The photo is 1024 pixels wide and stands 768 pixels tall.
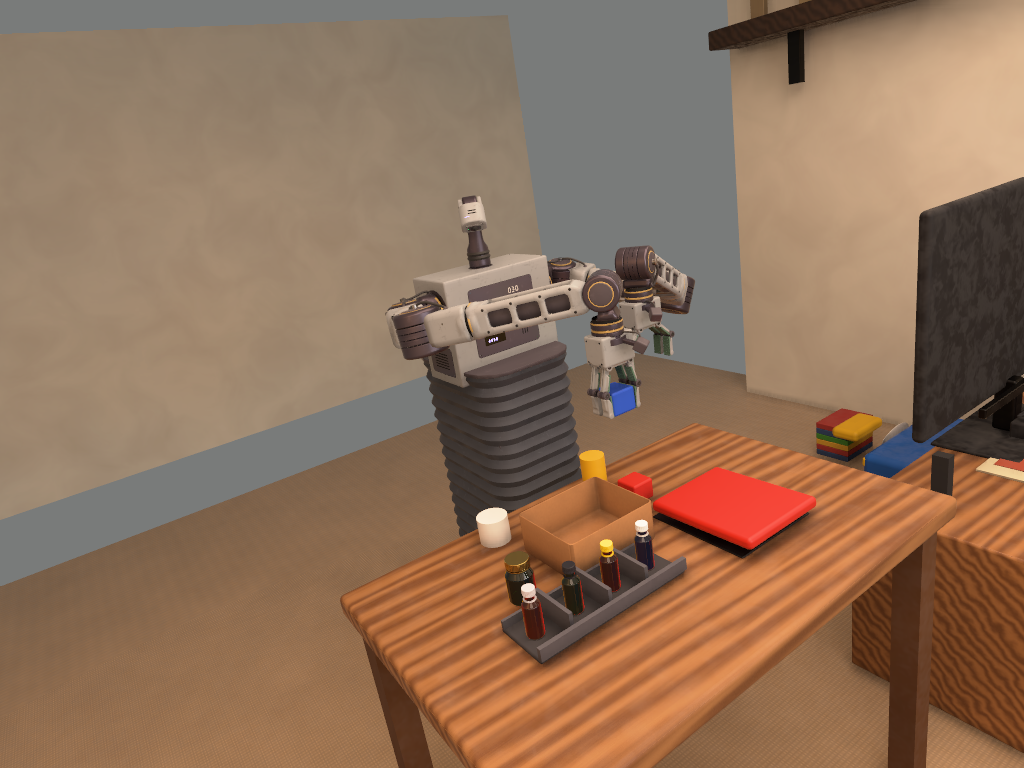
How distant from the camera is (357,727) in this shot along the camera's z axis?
82.95 inches

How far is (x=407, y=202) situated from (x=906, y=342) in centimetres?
361.9

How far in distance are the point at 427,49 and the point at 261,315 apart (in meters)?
2.400

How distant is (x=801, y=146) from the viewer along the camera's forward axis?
3418 millimetres

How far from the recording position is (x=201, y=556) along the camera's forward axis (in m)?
3.310

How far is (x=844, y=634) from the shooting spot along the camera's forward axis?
215.1 centimetres

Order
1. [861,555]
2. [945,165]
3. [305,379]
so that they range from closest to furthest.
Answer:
[861,555] → [945,165] → [305,379]

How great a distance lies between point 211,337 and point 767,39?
3.862 m

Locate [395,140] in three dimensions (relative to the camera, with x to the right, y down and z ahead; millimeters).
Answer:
(-893, -1866, 5142)

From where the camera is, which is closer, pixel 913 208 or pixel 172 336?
pixel 913 208

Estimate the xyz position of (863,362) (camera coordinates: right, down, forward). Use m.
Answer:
(1.834, -0.112, 3.501)

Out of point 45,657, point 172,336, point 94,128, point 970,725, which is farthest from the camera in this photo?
point 172,336

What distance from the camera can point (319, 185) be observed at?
4.882 metres

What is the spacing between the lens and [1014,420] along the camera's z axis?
204.1cm

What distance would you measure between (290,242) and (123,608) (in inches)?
108.19

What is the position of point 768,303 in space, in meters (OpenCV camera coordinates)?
(1.478, -0.464, 3.867)

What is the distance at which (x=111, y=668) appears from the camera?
258.5cm

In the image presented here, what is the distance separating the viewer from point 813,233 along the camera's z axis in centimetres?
350.9

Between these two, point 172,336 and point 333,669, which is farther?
point 172,336

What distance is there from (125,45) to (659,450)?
4218 mm

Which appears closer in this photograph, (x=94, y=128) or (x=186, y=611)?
(x=186, y=611)

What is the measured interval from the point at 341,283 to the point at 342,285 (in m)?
0.017

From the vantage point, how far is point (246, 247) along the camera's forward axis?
184.16 inches
